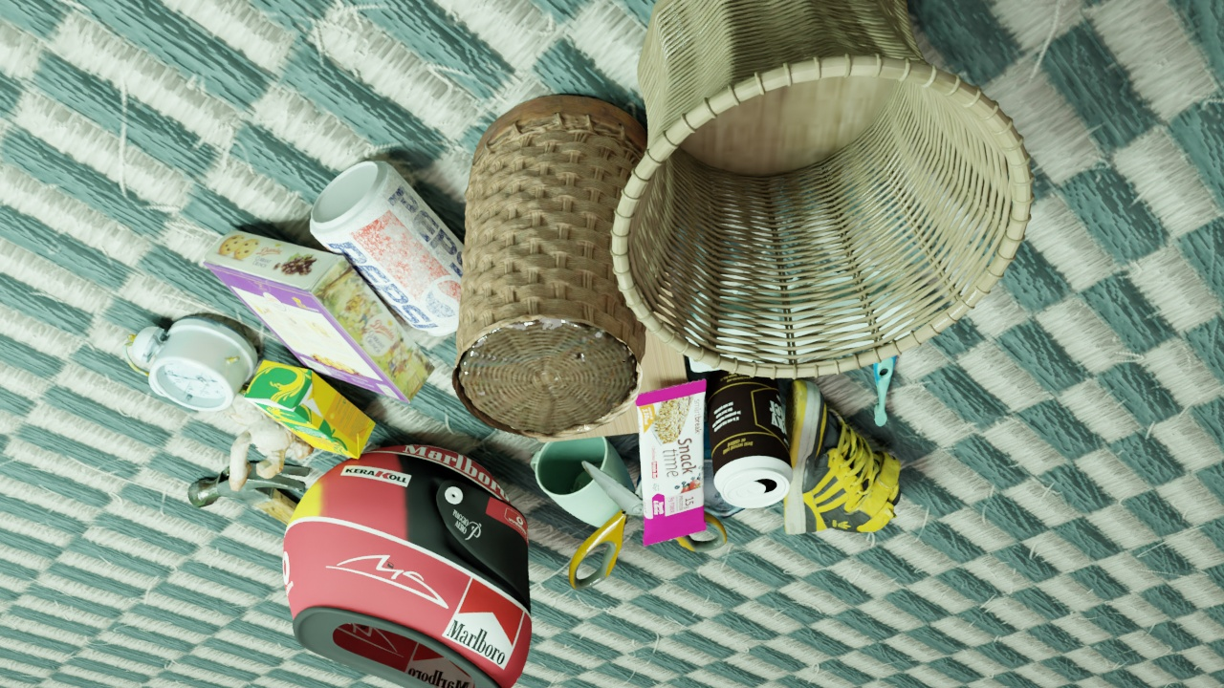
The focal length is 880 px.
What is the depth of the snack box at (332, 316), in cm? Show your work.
Edges: (235, 231), (406, 401)
Physical span ≈ 19.9 cm
Span in pixels = sqrt((406 - 235)^2 + (401 - 231)^2) = 241 px
Distance from the camera = focal length * physical span / span in pixels = 880 * 19.9 / 241 = 72.7 cm
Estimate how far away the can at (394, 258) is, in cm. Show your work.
Edges: (316, 198), (456, 329)
Physical span ≈ 15.1 cm
Span in pixels = sqrt((456 - 316)^2 + (329 - 198)^2) = 192 px
Distance from the camera = focal length * physical span / span in pixels = 880 * 15.1 / 192 = 69.2 cm
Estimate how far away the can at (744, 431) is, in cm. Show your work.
Edges: (741, 374), (755, 508)
Physical span ≈ 12.6 cm
Span in pixels = sqrt((755 - 741)^2 + (508 - 374)^2) = 135 px
Distance from the camera = focal length * physical span / span in pixels = 880 * 12.6 / 135 = 82.1 cm
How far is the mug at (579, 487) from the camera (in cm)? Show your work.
Edges: (546, 442), (616, 513)
Physical span ≈ 10.6 cm
Span in pixels = sqrt((616 - 546)^2 + (513 - 442)^2) = 100 px
Distance from the camera = focal length * physical span / span in pixels = 880 * 10.6 / 100 = 93.3 cm
